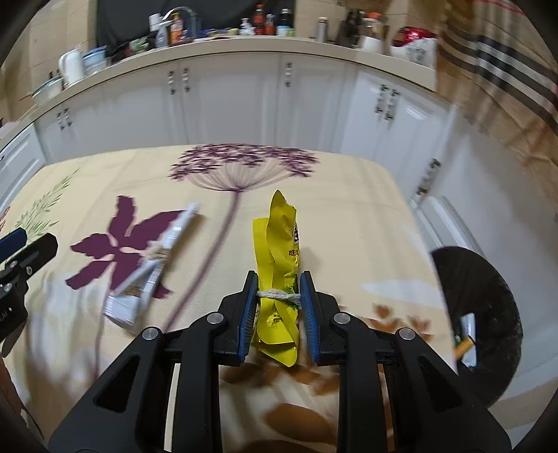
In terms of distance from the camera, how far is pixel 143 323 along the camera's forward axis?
112 mm

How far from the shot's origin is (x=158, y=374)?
49 mm

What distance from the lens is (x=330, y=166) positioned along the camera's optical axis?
0.245 meters

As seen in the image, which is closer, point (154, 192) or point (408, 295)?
point (408, 295)

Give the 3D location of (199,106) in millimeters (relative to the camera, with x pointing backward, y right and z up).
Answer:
(-832, -373, 546)

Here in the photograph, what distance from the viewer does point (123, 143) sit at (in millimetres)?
868

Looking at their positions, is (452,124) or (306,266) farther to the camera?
(452,124)

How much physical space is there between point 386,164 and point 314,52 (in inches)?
22.25

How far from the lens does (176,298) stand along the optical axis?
0.421ft

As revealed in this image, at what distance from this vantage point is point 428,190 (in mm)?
493

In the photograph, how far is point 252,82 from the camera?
0.787 meters

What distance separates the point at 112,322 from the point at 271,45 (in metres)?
0.974

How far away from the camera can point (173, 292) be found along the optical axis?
0.132 meters

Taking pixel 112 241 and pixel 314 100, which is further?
pixel 314 100

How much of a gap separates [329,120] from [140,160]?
0.950 m

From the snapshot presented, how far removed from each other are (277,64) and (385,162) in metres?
0.610

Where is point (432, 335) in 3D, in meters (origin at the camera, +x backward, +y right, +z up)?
(-0.111, 0.110, -0.080)

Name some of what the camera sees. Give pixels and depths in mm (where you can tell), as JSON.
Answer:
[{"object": "tablecloth", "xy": [349, 209], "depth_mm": 195}, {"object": "white wrapper", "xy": [157, 261], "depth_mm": 137}, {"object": "black bin", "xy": [488, 314]}, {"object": "yellow wrapper", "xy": [279, 275], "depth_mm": 114}]
